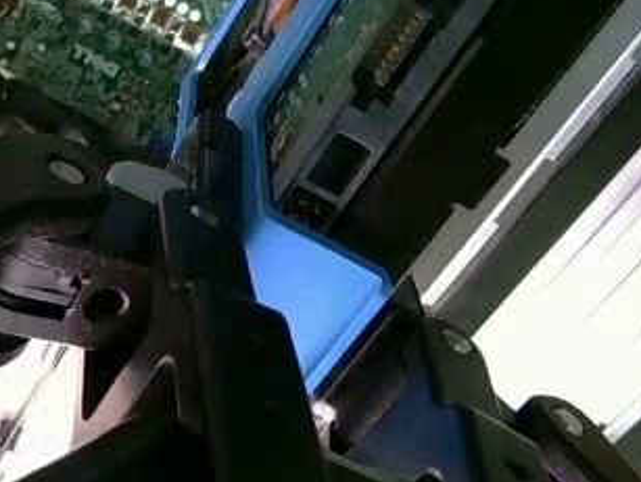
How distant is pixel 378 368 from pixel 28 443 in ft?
1.673

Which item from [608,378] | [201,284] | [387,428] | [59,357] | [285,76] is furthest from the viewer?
[608,378]

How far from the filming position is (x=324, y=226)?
0.460ft

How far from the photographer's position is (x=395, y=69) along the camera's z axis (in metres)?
0.130

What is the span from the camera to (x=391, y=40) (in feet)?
0.425

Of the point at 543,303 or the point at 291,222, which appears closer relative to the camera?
the point at 291,222

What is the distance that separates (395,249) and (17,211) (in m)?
0.068

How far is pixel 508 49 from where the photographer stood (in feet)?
0.410

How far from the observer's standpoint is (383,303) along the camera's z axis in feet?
0.448

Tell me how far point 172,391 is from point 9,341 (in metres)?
0.026

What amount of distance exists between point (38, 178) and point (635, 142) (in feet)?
0.856

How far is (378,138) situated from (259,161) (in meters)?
0.023

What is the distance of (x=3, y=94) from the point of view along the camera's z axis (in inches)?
14.69

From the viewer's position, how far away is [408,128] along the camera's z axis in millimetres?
132

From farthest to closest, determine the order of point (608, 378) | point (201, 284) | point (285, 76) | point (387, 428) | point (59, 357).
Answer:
1. point (608, 378)
2. point (59, 357)
3. point (285, 76)
4. point (387, 428)
5. point (201, 284)

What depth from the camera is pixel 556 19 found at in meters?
0.123

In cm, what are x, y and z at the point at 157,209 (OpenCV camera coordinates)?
(-2.3, -0.4, 11.6)

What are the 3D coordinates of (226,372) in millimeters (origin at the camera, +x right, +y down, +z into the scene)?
(-10, 14, 86)

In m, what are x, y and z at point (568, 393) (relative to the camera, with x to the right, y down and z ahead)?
(0.173, 0.108, 0.600)

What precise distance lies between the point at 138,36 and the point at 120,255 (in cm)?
34.8

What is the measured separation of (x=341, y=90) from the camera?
0.446 ft

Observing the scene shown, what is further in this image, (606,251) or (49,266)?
(606,251)

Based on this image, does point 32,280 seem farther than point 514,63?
No
